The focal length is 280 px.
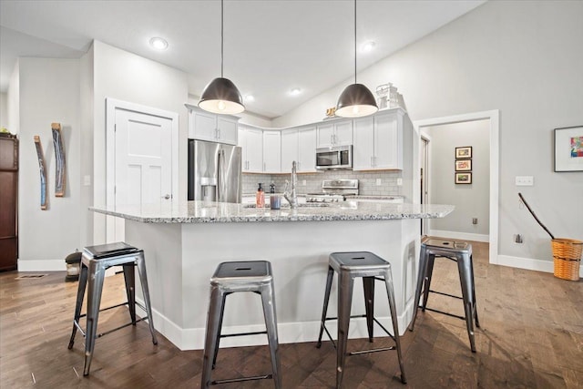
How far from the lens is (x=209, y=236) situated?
5.92 feet

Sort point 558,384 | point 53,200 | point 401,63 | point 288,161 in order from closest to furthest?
point 558,384 < point 53,200 < point 401,63 < point 288,161

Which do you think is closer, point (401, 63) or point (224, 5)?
point (224, 5)

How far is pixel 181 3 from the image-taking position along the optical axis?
2963 millimetres

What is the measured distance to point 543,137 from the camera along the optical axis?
3.55m

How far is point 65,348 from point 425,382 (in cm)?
225

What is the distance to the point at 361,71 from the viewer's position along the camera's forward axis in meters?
5.12

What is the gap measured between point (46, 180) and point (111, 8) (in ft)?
7.55

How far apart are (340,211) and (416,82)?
12.2ft

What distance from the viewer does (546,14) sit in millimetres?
3492

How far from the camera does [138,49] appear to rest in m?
3.52

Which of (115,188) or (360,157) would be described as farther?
(360,157)

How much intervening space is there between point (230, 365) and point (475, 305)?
1831 mm

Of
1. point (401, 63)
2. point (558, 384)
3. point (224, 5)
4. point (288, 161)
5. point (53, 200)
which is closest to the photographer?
point (558, 384)

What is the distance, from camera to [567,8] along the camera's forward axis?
133 inches

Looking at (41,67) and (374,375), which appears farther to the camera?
(41,67)

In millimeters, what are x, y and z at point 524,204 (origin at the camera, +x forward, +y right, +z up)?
(3680, 3059, -132)

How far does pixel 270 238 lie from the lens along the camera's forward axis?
73.5 inches

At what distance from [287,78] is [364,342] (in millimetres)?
4323

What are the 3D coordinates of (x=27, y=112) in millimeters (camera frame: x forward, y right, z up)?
(3590, -3382, 1051)

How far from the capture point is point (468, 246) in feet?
6.62

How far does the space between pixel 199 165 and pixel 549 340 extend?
14.0 feet

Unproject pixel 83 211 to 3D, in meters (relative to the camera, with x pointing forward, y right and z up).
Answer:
(3.64, -2.71, -0.23)
